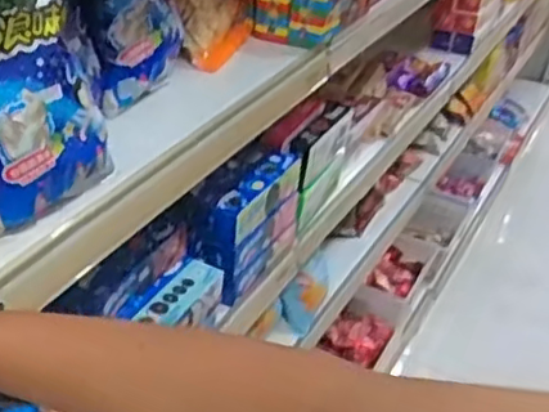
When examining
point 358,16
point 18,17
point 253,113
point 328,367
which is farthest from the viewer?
point 358,16

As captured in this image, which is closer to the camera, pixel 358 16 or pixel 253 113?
pixel 253 113

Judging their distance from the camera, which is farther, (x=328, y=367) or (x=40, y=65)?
(x=40, y=65)

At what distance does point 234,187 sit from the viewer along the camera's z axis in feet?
3.766

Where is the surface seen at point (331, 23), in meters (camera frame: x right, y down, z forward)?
(0.078, -0.262, 1.158)

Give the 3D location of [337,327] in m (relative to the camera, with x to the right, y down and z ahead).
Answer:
(0.142, 0.286, 1.893)

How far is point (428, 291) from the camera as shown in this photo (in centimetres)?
224.3

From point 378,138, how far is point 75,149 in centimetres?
108.9

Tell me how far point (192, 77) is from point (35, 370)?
0.625 m

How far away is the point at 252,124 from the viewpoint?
39.34 inches

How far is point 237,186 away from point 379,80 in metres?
0.800

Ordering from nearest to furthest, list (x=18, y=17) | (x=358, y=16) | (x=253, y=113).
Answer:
1. (x=18, y=17)
2. (x=253, y=113)
3. (x=358, y=16)

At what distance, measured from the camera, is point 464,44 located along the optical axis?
2188mm

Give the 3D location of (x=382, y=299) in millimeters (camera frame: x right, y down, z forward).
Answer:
(263, 235, 2050)

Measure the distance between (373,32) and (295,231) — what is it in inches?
13.24

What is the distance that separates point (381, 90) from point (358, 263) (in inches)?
15.77

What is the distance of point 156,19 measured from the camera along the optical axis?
91.1 centimetres

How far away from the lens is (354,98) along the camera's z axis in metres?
1.650

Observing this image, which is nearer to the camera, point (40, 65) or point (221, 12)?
point (40, 65)

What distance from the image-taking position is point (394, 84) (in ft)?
6.292

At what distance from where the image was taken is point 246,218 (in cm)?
108.7

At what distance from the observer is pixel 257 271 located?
119.0cm

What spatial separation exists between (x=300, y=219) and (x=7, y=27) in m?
0.769
